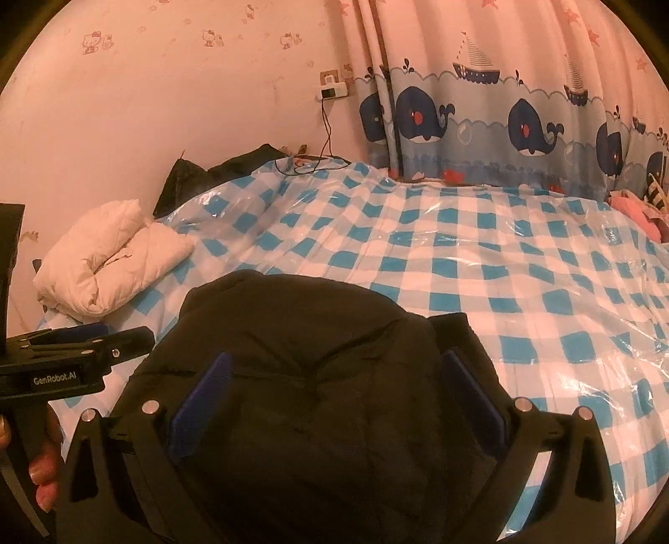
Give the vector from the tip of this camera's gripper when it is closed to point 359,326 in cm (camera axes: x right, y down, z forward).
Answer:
(1.6, -0.3, 6.3)

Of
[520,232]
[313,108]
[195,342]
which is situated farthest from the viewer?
[313,108]

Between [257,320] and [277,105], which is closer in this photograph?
[257,320]

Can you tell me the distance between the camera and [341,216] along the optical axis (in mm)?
680

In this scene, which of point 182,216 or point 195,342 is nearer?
point 195,342

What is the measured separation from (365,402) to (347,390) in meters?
0.014

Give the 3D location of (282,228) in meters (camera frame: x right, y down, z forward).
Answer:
(-0.144, -0.141, 0.665)

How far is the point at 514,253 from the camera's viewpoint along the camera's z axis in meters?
0.494

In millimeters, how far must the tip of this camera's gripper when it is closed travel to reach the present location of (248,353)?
84

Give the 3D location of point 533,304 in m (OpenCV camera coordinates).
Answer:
(0.356, 0.041, 0.368)

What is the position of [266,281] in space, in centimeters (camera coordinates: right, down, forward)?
(-7.0, 0.0, 25.0)

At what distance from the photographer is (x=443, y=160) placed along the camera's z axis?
2.860ft

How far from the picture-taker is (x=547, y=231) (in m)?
0.519

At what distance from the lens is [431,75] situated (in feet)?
2.316

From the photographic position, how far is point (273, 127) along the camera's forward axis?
106.8 centimetres

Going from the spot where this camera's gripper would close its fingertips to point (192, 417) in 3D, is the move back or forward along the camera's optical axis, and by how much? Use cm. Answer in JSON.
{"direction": "back", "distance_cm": 6.0}

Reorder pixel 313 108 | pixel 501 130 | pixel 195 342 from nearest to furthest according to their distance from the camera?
1. pixel 195 342
2. pixel 501 130
3. pixel 313 108

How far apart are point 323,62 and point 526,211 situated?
3.460 feet

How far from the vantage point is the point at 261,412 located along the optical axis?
0.454 feet

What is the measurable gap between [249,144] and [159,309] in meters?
0.865

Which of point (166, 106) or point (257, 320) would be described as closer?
point (257, 320)

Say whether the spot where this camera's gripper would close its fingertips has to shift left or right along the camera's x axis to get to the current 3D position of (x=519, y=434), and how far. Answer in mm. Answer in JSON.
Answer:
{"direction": "right", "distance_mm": 51}

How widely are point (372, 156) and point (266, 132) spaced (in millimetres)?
509

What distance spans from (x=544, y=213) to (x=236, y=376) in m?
0.825

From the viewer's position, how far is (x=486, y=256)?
1.694 feet

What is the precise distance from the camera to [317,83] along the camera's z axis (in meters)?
0.946

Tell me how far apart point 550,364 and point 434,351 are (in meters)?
0.249
